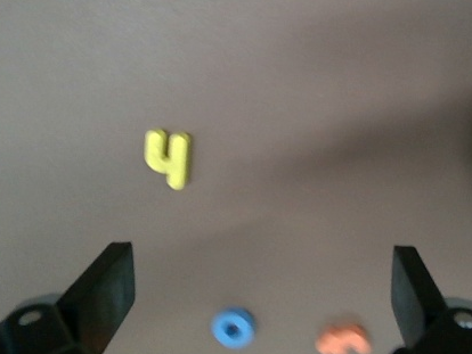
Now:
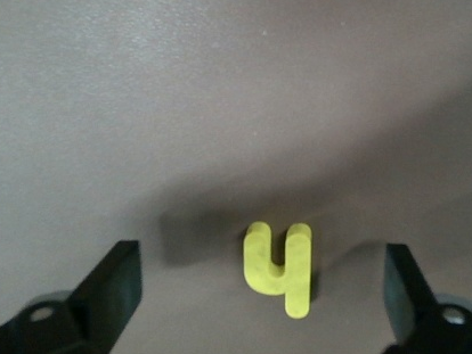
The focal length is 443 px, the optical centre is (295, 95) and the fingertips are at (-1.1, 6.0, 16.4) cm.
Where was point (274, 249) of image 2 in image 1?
[164, 144]
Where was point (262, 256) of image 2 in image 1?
[157, 148]
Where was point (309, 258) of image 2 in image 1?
[184, 152]
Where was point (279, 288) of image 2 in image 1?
[166, 169]
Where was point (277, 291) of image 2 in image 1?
[164, 171]
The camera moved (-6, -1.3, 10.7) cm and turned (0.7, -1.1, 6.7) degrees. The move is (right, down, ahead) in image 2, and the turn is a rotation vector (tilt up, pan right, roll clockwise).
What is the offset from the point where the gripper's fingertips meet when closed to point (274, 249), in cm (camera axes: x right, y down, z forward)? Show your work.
Match in image 1: (164, 144)
Lens distortion: small
Without the rotation = (164, 144) rotated by (-0.7, 1.1, -6.7) degrees = (180, 164)
Disparity in x = 180 - 274 = -94 px
Pixels from centre = 180 - 295 = -115 px
Depth = (focal length × move right - pixels from centre × move ahead) / disparity = (443 × (-6) - (-115) × 10.7) / (-94) = (-2658 - (-1230.5)) / (-94) = -1427.5 / (-94) = 15.2 cm
Right of the camera = (x - centre x) × depth / focal length = (274 - 295) × 15.2 / 443 = -0.7 cm
Down from the camera = (y - centre y) × depth / focal length = (249 - 95) × 15.2 / 443 = 5.3 cm
From the fingertips = (right, down, depth) - fingertips = (-0.7, 5.3, 15.2) - (-1.1, 6.0, 16.4) = (0.4, -0.7, -1.2) cm
Would the fingertips close on that exact spot? yes
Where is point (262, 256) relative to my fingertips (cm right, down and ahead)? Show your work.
Match in image 1: (157, 148)
Lens distortion: small
Without the rotation = (157, 148) rotated by (-0.7, 1.1, -6.7) degrees = (173, 168)
Disparity in x = 173 - 262 = -89 px
Pixels from centre = 173 - 295 = -122 px
Depth = (focal length × move right - pixels from centre × move ahead) / disparity = (443 × (-6) - (-122) × 10.7) / (-89) = (-2658 - (-1305.4)) / (-89) = -1352.6 / (-89) = 15.2 cm
Right of the camera = (x - centre x) × depth / focal length = (262 - 295) × 15.2 / 443 = -1.1 cm
Down from the camera = (y - centre y) × depth / focal length = (256 - 95) × 15.2 / 443 = 5.5 cm
From the fingertips = (right, down, depth) - fingertips = (-1.1, 5.5, 15.2) - (-1.1, 6.0, 16.4) = (0.0, -0.5, -1.2) cm
Would the fingertips close on that exact spot? yes
